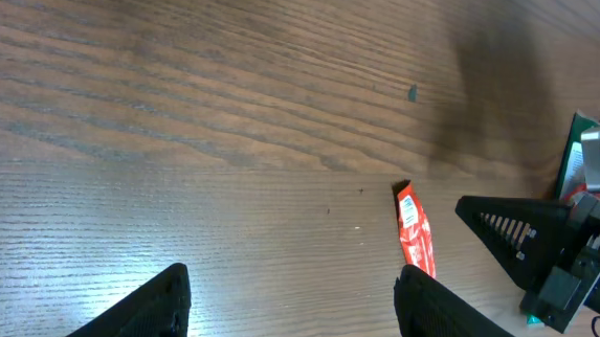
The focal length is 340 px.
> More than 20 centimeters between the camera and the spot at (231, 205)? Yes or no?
yes
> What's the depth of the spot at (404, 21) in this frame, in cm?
around 30.8 centimeters
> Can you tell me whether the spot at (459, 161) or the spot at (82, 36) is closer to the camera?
the spot at (82, 36)
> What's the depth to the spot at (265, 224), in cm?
around 27.4 centimeters
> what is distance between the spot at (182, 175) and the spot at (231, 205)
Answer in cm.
around 4.4 centimeters
